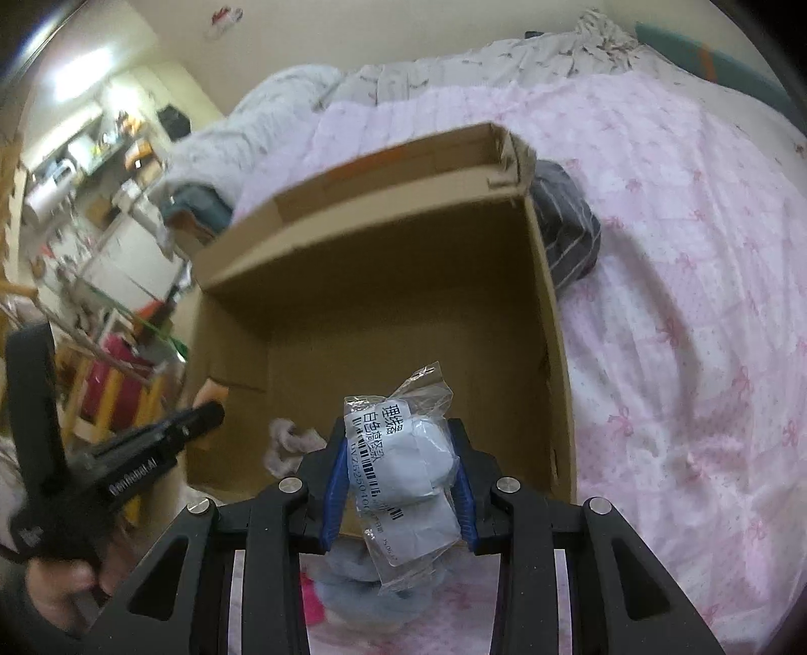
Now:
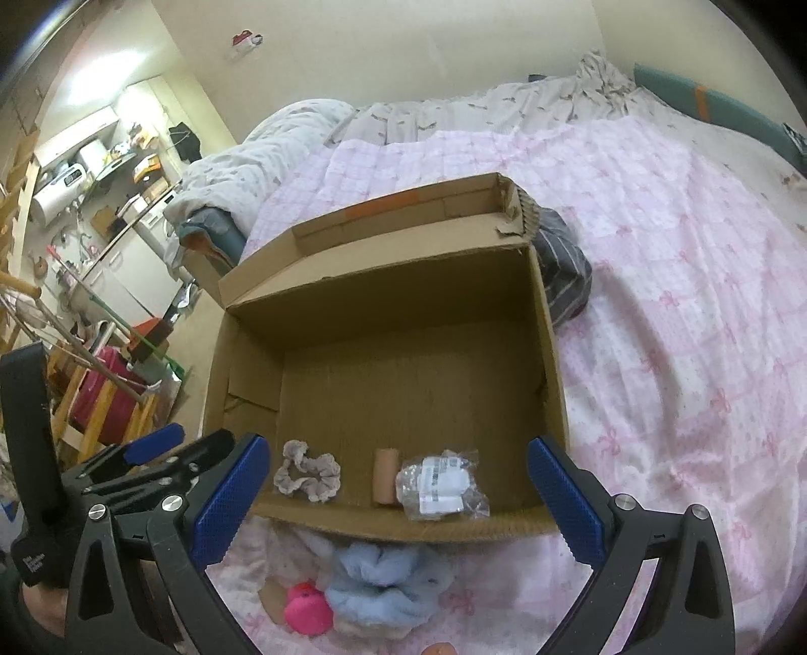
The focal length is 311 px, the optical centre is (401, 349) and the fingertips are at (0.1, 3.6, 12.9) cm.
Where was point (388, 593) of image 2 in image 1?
[374, 588]
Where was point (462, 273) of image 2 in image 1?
[449, 231]
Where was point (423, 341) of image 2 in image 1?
[415, 309]
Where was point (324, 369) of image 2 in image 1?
[311, 346]
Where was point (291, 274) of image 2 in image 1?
[273, 244]
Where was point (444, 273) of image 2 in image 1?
[428, 232]
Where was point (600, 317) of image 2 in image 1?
[610, 279]
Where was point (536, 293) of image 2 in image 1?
[534, 250]
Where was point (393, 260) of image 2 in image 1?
[376, 219]
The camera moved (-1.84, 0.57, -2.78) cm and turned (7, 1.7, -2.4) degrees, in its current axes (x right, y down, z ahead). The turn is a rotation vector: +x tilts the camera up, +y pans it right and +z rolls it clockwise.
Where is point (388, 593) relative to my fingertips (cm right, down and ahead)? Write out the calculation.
In image 1: (374, 588)
Lens distortion: noticeable, but triangulation still works here
With the camera's turn undone = (374, 588) rotated by (-7, -1.7, 2.4) degrees = (349, 654)
Shift in y = 654 - 593 = 61 px
Pixels from centre = 654 - 349 = 305 px
Depth = (focal length * move down - pixels from centre * move ahead) / shift = (311 * 0.57 - 305 * (-2.78)) / 61 = (177.27 - (-847.9)) / 61 = 1025.17 / 61 = 16.8 cm
Right of the camera ~ -0.9 cm
Down from the camera ~ 17.0 cm
Offset = (right, down, depth) - fingertips = (-0.9, 17.0, 16.8) - (0.1, 3.6, 12.9) = (-1.0, 13.4, 3.9) cm
Would closing now pinch that exact spot? no
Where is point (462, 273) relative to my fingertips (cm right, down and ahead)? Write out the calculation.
In image 1: (449, 231)
Lens distortion: small
With the camera's turn undone = (449, 231) rotated by (-7, -1.7, 2.4) degrees = (442, 275)
Shift in x = 442 - 462 = -20 px
Pixels from centre = 442 - 401 = 41 px
Depth = (focal length * move right - pixels from centre * move ahead) / shift = (311 * (-1.84) - 41 * (-2.78)) / (-20) = (-572.24 - (-113.98)) / (-20) = -458.26 / (-20) = 22.9 cm
Right of the camera ~ 4.7 cm
Down from the camera ~ -5.8 cm
Offset = (right, down, depth) - fingertips = (4.7, -5.8, 22.9) - (0.1, 3.6, 12.9) = (4.6, -9.4, 10.0) cm
Would closing now pinch that exact spot? no
